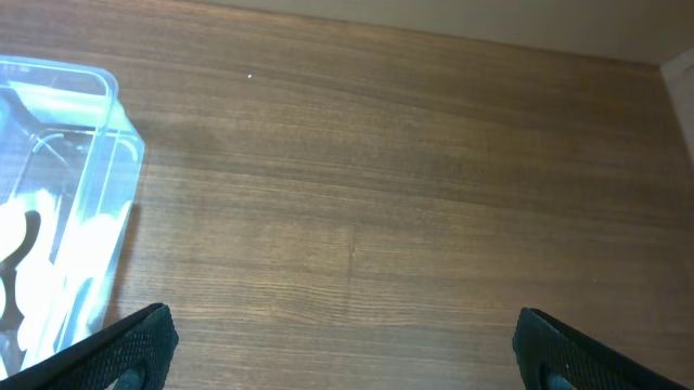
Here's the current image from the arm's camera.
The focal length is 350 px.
<question>how far forward along the approach axis is the container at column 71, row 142 relative to the finger tips</question>
<answer>about 278 mm</answer>
<question>gripper has to go left to reach the container?</question>
<answer>yes</answer>
